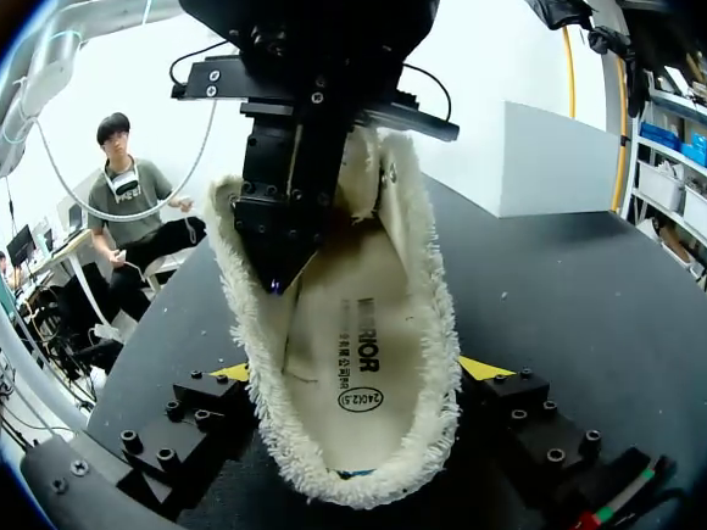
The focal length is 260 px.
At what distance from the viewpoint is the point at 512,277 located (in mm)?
175

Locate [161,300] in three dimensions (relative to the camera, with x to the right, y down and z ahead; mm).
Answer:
(-191, 34, 202)

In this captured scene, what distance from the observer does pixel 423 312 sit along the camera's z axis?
0.083 m

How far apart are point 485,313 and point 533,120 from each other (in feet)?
0.767

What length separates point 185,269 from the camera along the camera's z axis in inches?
9.78

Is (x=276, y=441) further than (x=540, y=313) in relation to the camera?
No

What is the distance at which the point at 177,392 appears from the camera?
0.214 feet

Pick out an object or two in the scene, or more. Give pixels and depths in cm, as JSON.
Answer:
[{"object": "printed insole", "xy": [351, 334], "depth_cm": 11.7}]

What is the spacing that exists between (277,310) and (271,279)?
0.016 metres

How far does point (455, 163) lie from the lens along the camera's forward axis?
34.5 centimetres

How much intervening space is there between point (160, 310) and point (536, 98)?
199.5 centimetres

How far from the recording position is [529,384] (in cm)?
6.1

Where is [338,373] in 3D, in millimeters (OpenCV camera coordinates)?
(-7, 45, 101)

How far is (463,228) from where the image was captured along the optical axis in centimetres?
25.4

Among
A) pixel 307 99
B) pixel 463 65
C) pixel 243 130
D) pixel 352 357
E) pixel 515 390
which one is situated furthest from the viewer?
pixel 243 130

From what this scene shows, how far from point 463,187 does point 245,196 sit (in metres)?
0.321

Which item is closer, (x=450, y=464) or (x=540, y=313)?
(x=450, y=464)

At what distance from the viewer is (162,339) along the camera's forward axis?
0.155m
